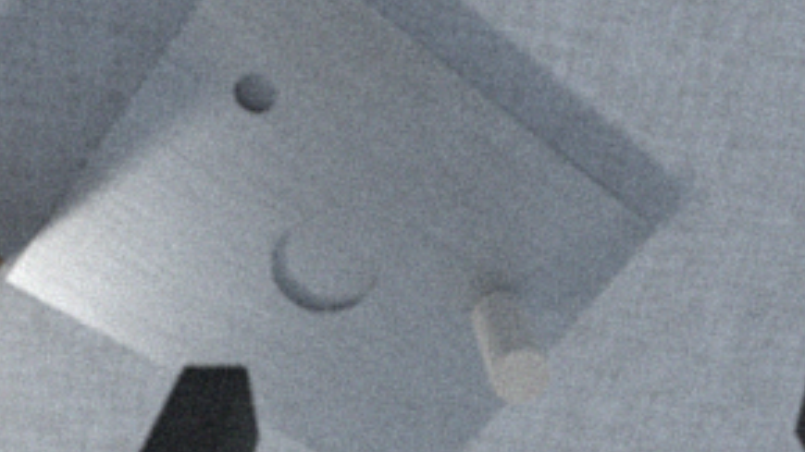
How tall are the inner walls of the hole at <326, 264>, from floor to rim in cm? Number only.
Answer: 0.4
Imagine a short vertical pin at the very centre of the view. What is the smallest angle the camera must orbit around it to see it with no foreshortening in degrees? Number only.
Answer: 69
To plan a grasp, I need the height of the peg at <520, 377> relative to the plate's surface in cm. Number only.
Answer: 3.7
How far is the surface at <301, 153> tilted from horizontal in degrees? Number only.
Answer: 0
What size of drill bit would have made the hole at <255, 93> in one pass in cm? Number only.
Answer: 1.2
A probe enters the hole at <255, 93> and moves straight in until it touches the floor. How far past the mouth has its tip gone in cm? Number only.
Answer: 0.9
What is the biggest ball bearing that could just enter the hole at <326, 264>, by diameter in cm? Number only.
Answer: 3.3
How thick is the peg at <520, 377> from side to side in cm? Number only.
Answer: 1.7
